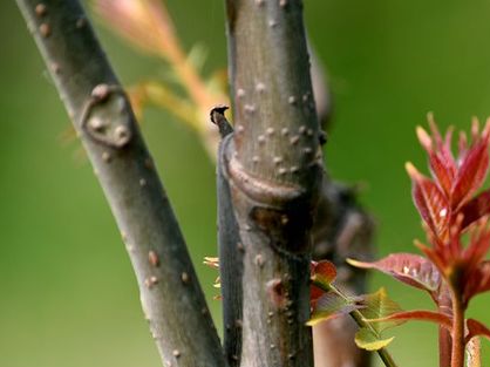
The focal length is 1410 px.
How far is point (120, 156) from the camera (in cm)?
32.2
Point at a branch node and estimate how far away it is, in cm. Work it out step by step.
Pixel: (108, 116)
Edges: (101, 83), (115, 148)
Size in the image = √((115 − 101)² + (148 − 83)²) = 66 px
True size ≈ 1.5 cm
Depth = focal length × true size ÷ size in the image = 1410 × 1.5 ÷ 66 = 32.0 cm
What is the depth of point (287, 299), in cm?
33.1
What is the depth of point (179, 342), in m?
0.334
